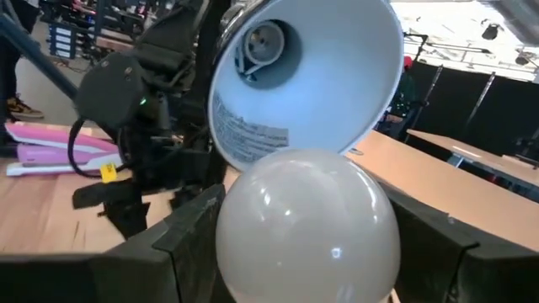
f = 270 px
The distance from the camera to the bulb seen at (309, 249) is 7.5 cm.
